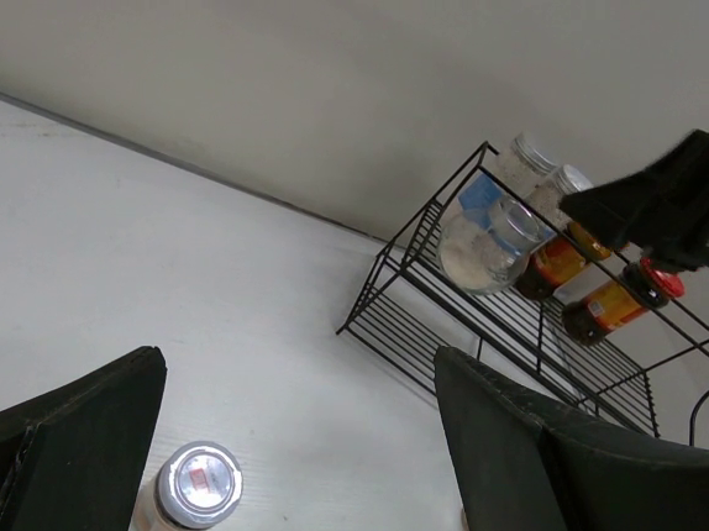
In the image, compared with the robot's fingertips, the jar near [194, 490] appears lower.
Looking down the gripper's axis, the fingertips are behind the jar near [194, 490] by 0.030 m.
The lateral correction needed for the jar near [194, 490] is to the left.
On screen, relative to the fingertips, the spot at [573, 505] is lower.
